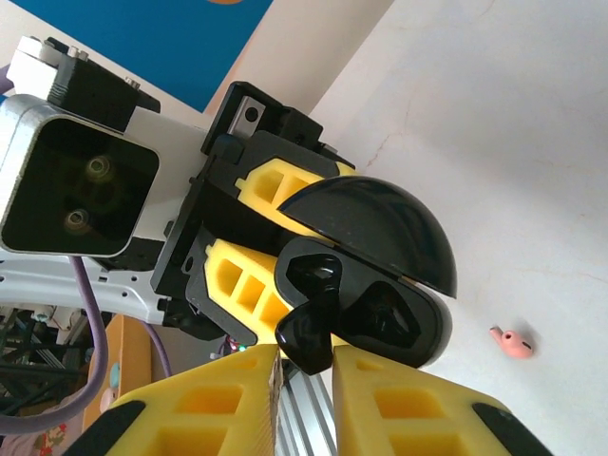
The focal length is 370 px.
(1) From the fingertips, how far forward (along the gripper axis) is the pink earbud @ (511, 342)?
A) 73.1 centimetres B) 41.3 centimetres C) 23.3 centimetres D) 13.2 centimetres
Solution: D
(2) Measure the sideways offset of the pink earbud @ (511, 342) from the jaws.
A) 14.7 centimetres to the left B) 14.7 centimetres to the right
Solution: B
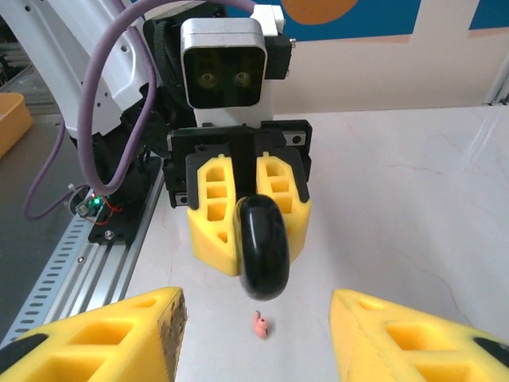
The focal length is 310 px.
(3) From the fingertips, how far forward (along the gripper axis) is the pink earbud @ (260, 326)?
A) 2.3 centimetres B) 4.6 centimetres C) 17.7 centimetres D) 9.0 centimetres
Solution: C
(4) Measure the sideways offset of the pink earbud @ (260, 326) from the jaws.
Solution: 0.5 centimetres to the right
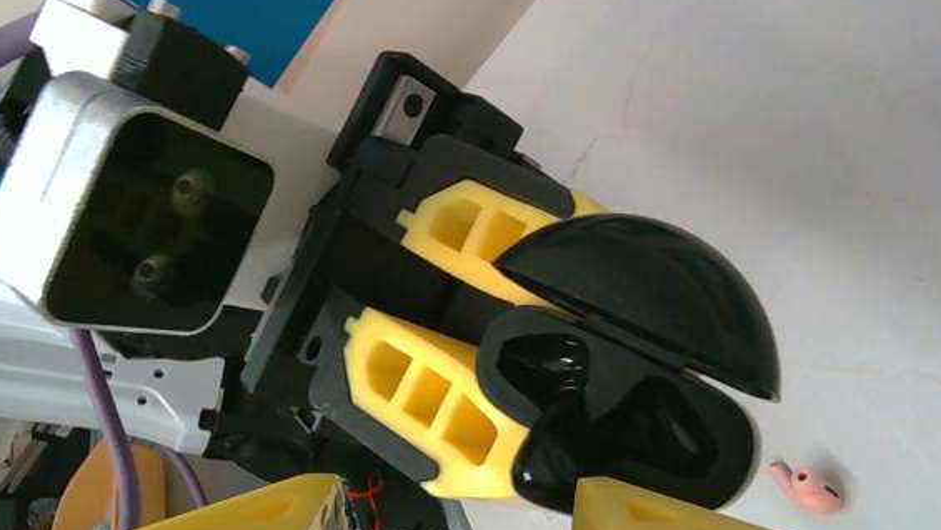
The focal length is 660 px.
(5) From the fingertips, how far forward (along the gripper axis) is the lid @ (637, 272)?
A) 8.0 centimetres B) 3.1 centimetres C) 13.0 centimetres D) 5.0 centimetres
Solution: B
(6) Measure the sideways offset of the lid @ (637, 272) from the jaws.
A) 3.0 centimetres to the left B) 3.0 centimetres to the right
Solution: B
